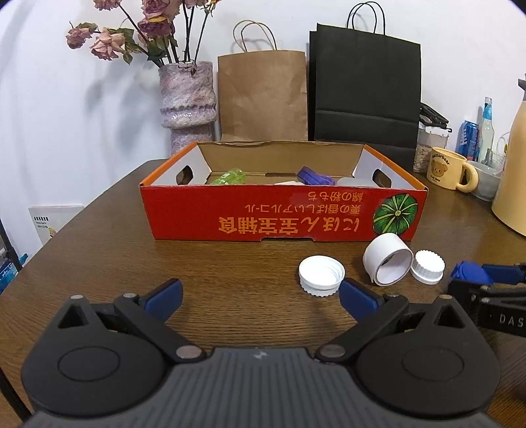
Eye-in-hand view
The physical width of the white lid located at (322,275) comes out to 4.1cm.
A straight line from the brown paper bag located at (263,95) to the white lid located at (322,275) would be 44.1cm long.
